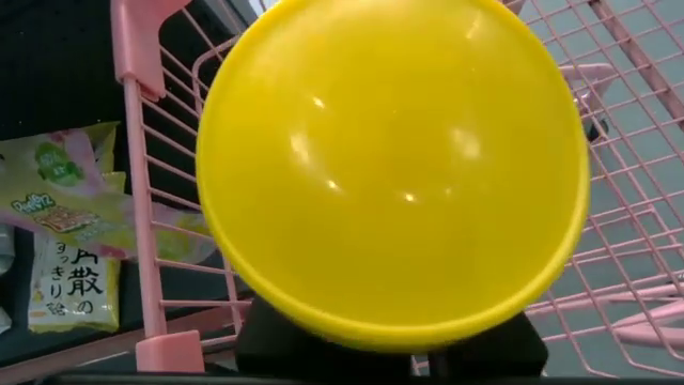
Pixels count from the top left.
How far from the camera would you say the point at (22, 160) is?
26.2 cm
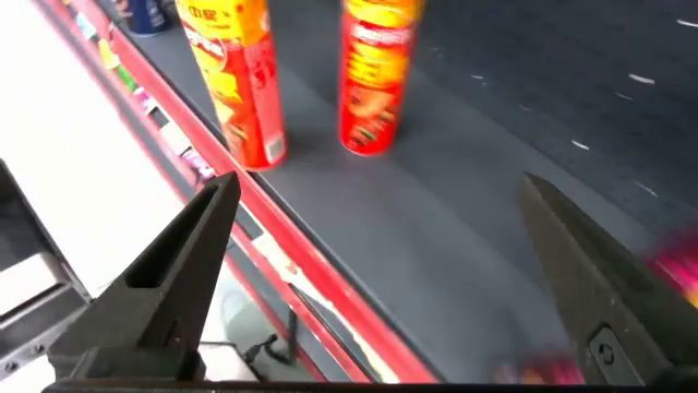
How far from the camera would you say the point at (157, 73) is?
50.9 cm
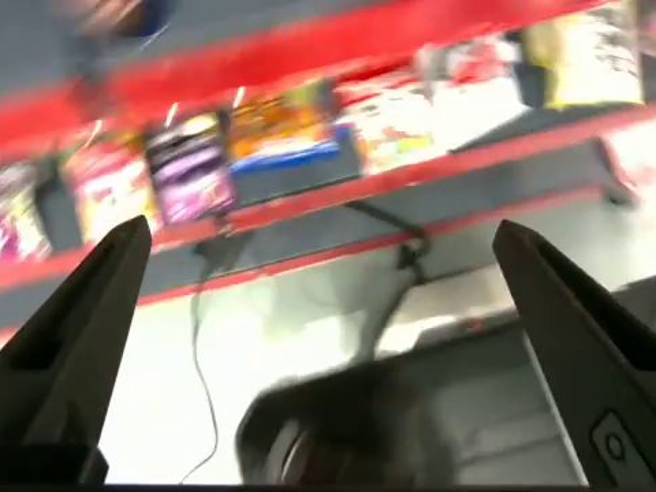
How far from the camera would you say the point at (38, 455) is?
6.0 cm
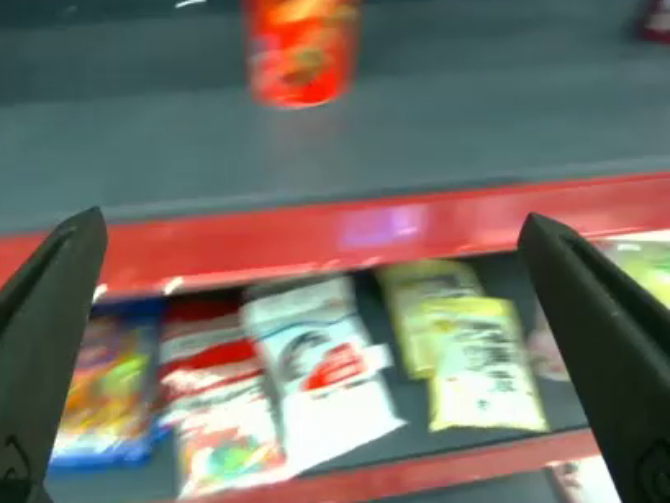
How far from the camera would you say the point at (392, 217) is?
32.0 cm
